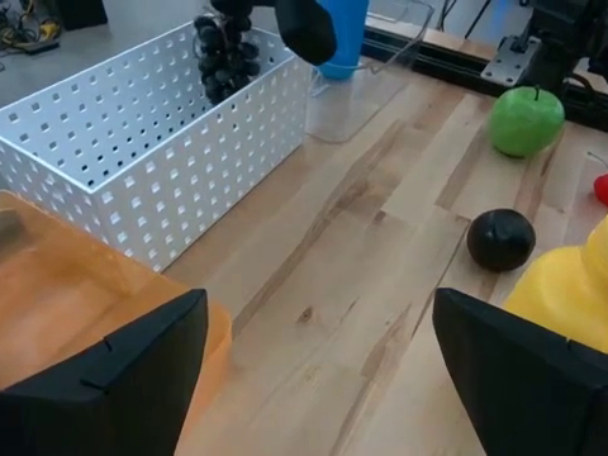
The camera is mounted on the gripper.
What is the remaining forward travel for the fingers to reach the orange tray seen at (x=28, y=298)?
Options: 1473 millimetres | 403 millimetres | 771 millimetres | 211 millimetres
211 millimetres
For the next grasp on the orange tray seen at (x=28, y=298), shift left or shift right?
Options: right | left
left
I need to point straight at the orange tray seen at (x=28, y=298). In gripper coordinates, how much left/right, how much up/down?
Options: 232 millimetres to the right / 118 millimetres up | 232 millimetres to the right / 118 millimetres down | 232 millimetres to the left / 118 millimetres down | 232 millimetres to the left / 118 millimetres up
232 millimetres to the left / 118 millimetres down
